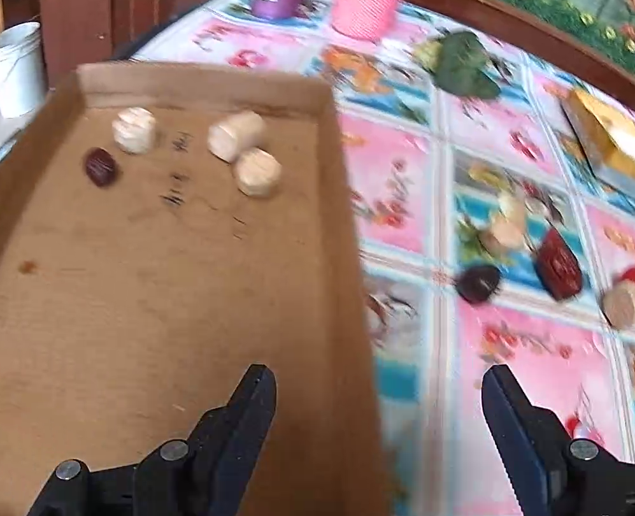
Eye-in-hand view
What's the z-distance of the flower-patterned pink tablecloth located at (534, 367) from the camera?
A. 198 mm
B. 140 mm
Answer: A
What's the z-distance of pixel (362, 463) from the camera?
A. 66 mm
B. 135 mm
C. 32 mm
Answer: B
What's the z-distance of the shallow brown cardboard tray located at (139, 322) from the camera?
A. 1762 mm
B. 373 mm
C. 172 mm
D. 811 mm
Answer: C
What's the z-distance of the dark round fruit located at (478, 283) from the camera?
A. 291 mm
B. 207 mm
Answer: B
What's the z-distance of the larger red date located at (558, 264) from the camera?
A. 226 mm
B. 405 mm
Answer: A
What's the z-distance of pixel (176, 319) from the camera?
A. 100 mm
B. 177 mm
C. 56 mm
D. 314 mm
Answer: B
